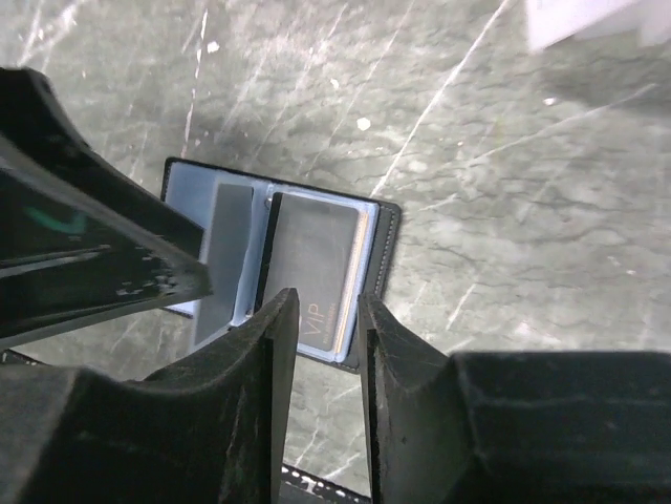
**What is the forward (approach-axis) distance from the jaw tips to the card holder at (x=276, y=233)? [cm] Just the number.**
8.2

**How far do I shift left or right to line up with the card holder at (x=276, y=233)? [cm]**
3.7 to the left

